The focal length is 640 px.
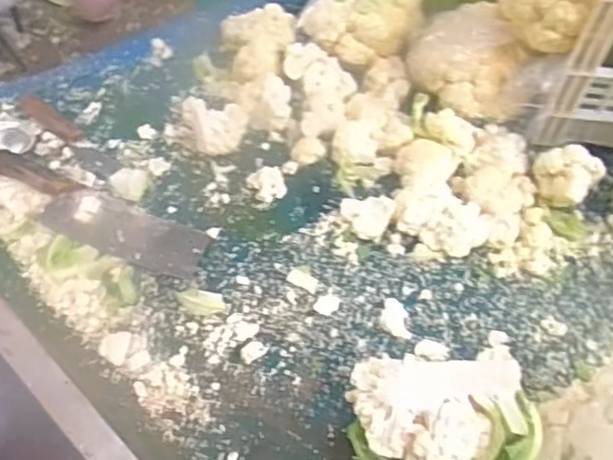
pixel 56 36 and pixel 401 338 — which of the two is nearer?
pixel 401 338

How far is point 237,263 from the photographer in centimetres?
66.7

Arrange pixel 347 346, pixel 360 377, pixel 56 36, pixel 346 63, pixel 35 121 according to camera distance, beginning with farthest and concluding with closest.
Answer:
1. pixel 56 36
2. pixel 346 63
3. pixel 35 121
4. pixel 347 346
5. pixel 360 377

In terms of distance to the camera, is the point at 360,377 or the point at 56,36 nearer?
the point at 360,377

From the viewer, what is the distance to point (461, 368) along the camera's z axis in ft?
1.70

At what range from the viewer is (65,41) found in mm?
1631

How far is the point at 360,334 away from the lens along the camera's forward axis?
24.68 inches

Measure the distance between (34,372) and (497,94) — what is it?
641mm

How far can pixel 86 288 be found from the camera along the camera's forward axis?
0.61m

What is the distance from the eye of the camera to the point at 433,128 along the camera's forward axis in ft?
2.66

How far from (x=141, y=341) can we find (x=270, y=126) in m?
0.35

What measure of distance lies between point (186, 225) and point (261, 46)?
0.32 m

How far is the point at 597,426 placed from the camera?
511mm

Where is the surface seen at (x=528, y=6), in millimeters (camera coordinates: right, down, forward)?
(243, -245, 759)

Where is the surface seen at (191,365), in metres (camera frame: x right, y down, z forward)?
(-0.106, 0.124, 0.568)

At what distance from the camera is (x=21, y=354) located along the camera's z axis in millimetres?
512

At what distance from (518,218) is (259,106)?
0.33 meters

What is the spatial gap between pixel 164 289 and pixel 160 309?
0.082ft

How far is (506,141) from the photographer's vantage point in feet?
2.68

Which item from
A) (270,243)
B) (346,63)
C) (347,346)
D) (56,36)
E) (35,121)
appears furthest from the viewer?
(56,36)

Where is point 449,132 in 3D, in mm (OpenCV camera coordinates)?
(174, -118, 824)

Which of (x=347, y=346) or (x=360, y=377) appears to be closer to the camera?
(x=360, y=377)

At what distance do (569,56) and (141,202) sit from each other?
511 millimetres
